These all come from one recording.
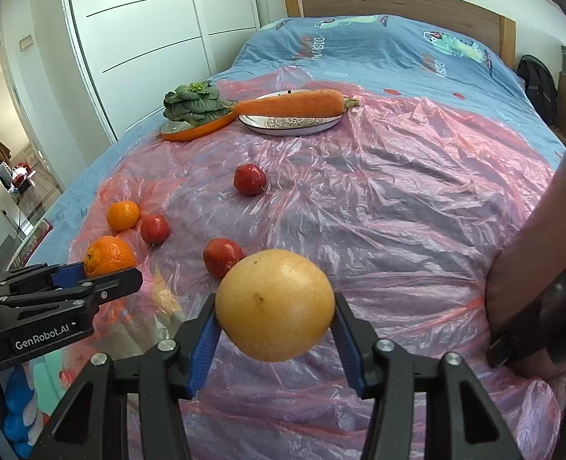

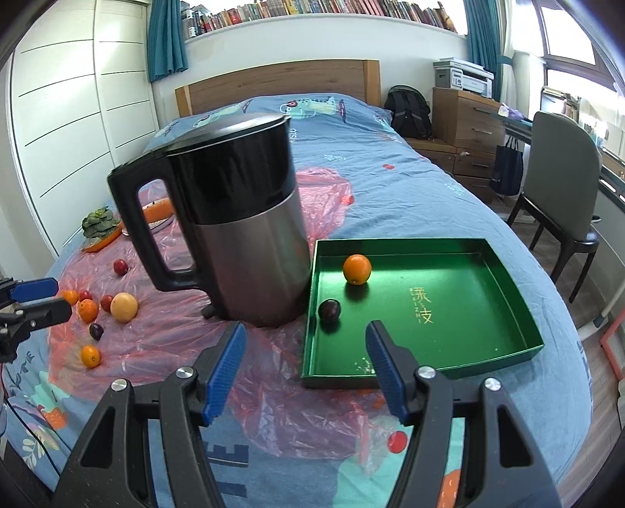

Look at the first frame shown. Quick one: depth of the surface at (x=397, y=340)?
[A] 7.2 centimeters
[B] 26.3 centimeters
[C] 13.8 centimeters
[C]

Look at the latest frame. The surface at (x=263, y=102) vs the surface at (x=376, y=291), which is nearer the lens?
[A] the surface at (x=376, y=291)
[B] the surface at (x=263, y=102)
[A]

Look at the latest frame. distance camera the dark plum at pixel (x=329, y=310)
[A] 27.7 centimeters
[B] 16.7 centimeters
[A]

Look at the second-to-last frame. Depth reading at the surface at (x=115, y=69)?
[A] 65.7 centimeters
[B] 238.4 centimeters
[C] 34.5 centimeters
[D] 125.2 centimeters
[A]

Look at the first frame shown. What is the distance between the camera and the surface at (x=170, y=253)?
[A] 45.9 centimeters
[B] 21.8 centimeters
[B]

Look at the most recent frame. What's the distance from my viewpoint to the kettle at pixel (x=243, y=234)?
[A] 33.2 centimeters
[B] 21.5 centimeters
[B]

